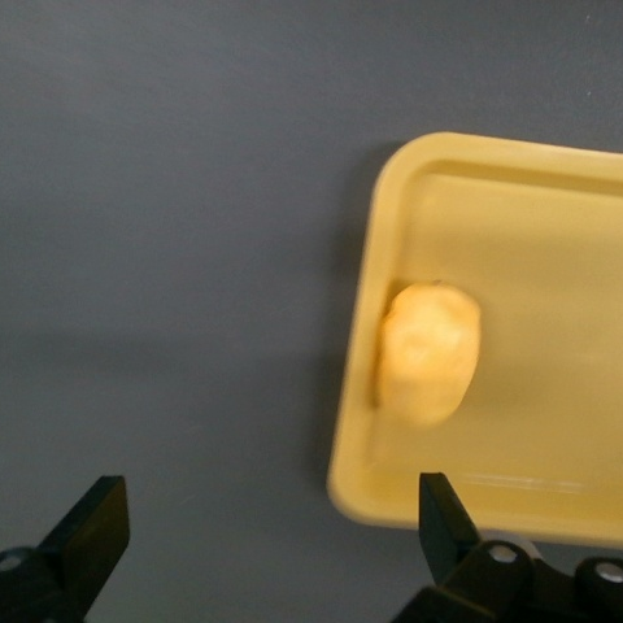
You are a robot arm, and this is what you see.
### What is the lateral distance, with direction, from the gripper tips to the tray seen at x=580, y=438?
right by 21.0 cm

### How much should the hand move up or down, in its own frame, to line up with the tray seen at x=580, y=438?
down by 4.3 cm

